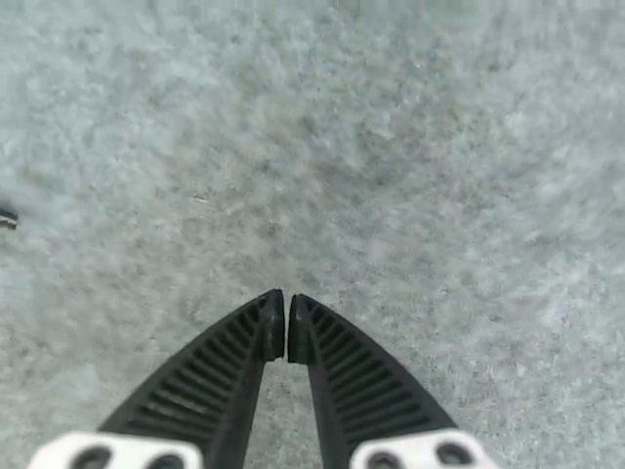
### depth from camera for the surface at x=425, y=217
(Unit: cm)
14.7 cm.

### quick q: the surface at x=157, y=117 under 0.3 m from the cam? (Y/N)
Y.

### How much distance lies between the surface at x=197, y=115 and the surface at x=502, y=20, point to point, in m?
0.104 m.

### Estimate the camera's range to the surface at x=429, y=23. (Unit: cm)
14.4 cm.

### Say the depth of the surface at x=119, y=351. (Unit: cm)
14.5 cm.

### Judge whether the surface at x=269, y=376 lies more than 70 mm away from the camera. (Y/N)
Y.

